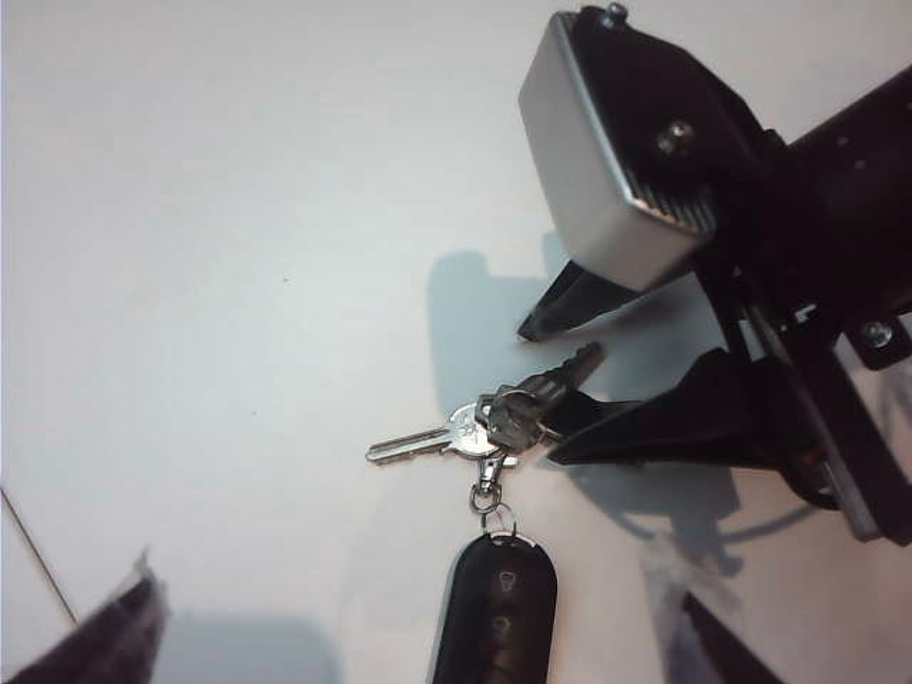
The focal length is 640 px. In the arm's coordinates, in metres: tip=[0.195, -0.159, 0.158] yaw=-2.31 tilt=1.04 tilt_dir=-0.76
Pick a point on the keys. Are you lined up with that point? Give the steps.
Keys: at (492, 419)
Where the gripper would land, going straight down: (417, 670)
Gap right in the picture: about 0.024 m
Gap up in the picture: about 0.084 m
Picture right, in the arm's axes = (cos(yaw), sin(yaw)) = (cos(-2.31), sin(-2.31)) = (-0.674, -0.739)
Picture up, in the arm's axes = (-sin(yaw), cos(yaw)) = (0.739, -0.674)
Move = gap right * picture right + gap up * picture up = 0.024 * (-0.674, -0.739) + 0.084 * (0.739, -0.674) = (0.046, -0.074) m
Target = tip + move = (0.195, -0.159) + (0.046, -0.074) = (0.241, -0.233) m
Distance to move = sqrt(0.046^2 + (-0.074)^2) = 0.087 m
Lined up (within 0.02 m)? 0.087 >= 0.02, so no
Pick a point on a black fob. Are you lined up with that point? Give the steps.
Black fob: at (492, 620)
Where the gripper would land, going straight down: (417, 670)
Gap right in the picture: about 0.023 m
Gap up in the picture: about 0.013 m
Picture right, in the arm's axes = (cos(yaw), sin(yaw)) = (cos(-2.31), sin(-2.31)) = (-0.674, -0.739)
Picture up, in the arm's axes = (-sin(yaw), cos(yaw)) = (0.739, -0.674)
Move = gap right * picture right + gap up * picture up = 0.023 * (-0.674, -0.739) + 0.013 * (0.739, -0.674) = (-0.006, -0.026) m
Target = tip + move = (0.195, -0.159) + (-0.006, -0.026) = (0.189, -0.185) m
Distance to move = sqrt((-0.006)^2 + (-0.026)^2) = 0.027 m
Lined up (within 0.02 m)? 0.027 >= 0.02, so no
